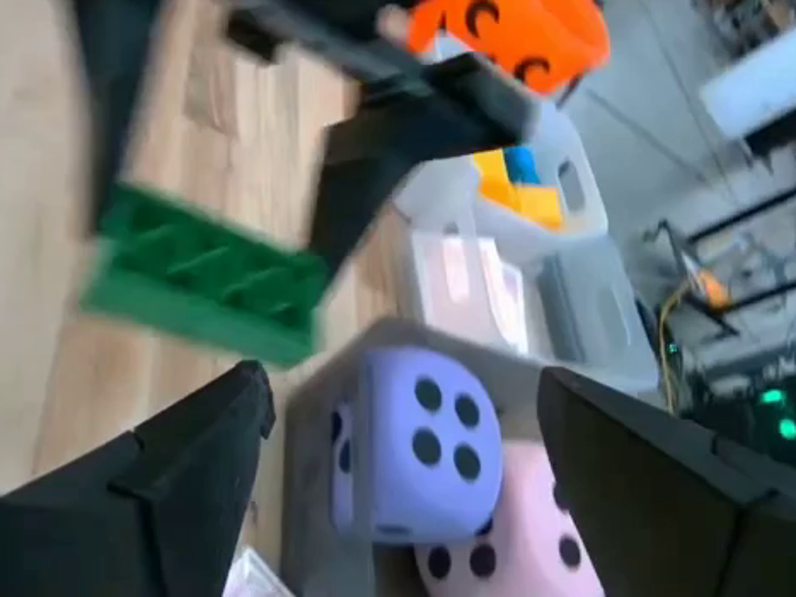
Prompt: If this photo were flipped top-to-bottom, which side of the green block @ (193,280) would the purple die @ (437,446) be on: right or left?
Response: right

Prompt: If the pink die @ (524,560) drifted to the right in the image and the green block @ (193,280) didn't move, would the two get closer horizontally?
Response: no

Prompt: Ranking the objects by how close they appear to the image's bottom edge, closest first, does the green block @ (193,280) rank above the purple die @ (437,446)?
Response: no

Prompt: Assuming the purple die @ (437,446) and the green block @ (193,280) were identical in real size, which would cover fewer pixels, the purple die @ (437,446) or the green block @ (193,280)?
Response: the purple die

